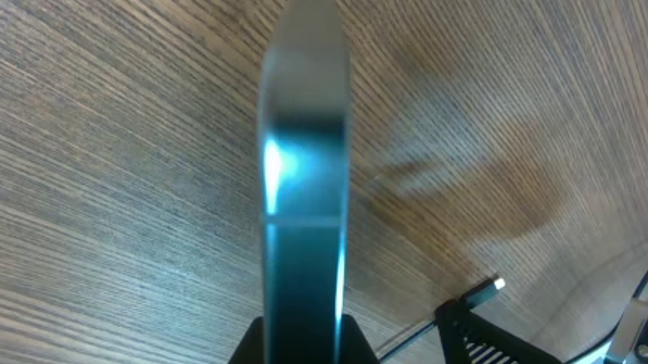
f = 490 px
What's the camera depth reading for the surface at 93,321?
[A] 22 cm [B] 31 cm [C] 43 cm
[A] 22 cm

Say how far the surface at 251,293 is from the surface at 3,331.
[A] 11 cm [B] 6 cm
[A] 11 cm

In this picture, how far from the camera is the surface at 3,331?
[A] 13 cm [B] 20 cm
[B] 20 cm

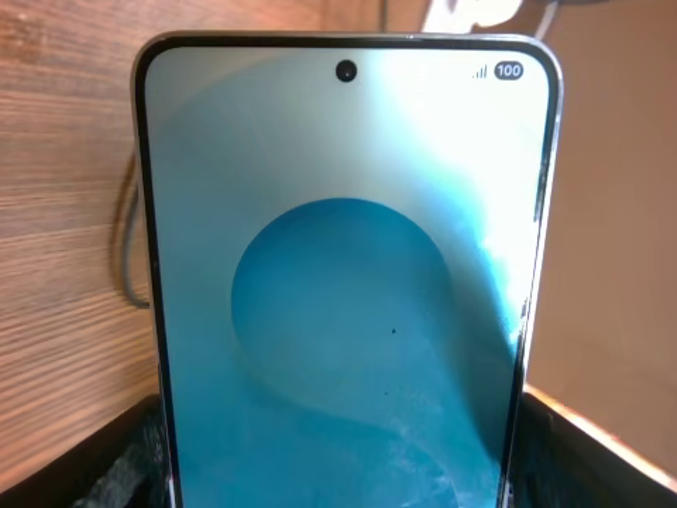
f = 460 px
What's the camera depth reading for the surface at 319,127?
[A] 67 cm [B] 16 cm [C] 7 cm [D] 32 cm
[C] 7 cm

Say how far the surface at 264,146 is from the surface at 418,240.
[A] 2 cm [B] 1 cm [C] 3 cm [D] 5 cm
[C] 3 cm

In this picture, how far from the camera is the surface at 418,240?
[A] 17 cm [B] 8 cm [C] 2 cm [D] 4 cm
[B] 8 cm

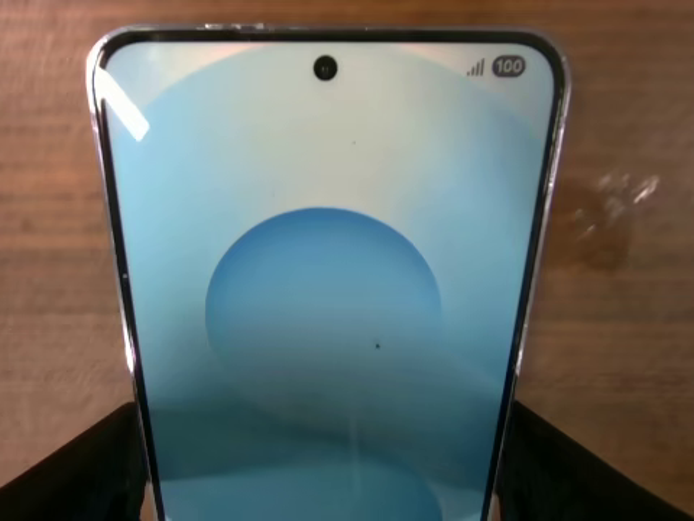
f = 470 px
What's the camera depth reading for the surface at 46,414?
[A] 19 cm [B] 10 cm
[B] 10 cm

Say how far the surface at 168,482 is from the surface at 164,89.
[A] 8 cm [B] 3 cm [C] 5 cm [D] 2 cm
[A] 8 cm

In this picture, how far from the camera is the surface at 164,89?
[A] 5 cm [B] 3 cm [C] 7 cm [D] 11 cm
[C] 7 cm

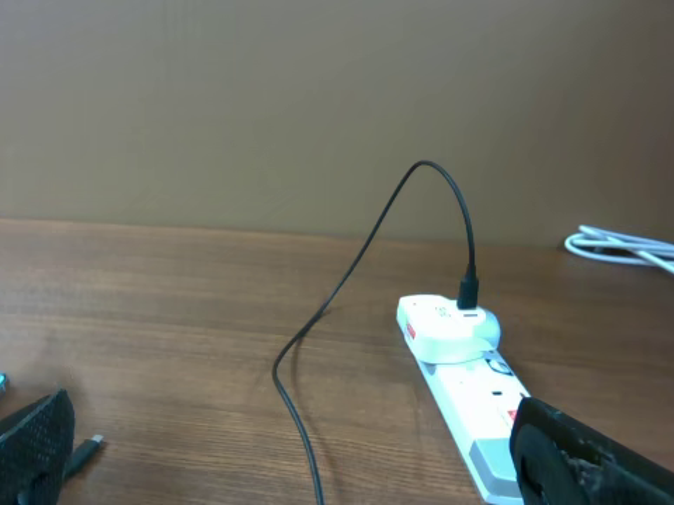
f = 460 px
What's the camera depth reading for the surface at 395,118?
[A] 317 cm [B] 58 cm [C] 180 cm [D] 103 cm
[B] 58 cm

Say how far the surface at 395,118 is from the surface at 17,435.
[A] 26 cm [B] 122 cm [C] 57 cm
[C] 57 cm

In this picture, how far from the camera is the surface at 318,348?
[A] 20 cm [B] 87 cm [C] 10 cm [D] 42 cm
[D] 42 cm

